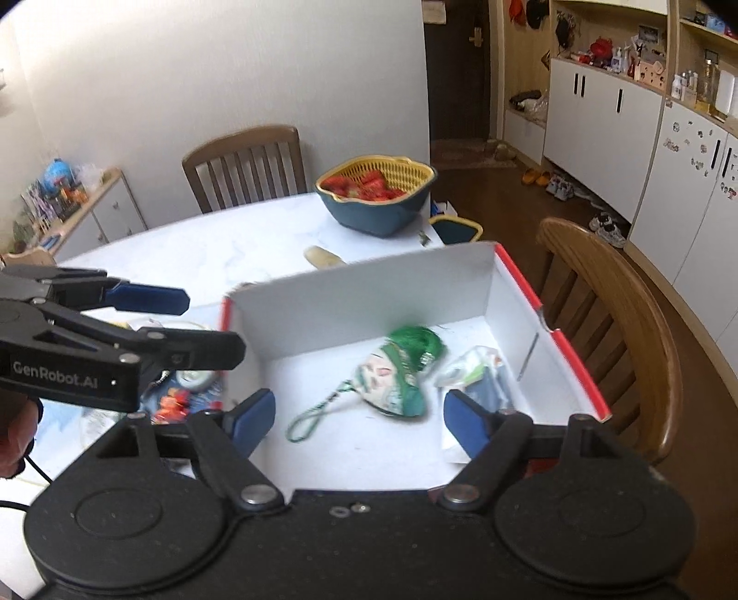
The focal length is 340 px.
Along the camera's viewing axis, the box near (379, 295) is 36 cm out.
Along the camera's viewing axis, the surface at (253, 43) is 90 cm out.
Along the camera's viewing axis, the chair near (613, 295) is 42 cm out.
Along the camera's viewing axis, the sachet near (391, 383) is 31 cm out.
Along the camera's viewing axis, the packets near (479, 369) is 30 cm out.
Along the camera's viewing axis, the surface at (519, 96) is 229 cm out.
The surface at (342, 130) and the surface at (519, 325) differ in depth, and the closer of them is the surface at (519, 325).
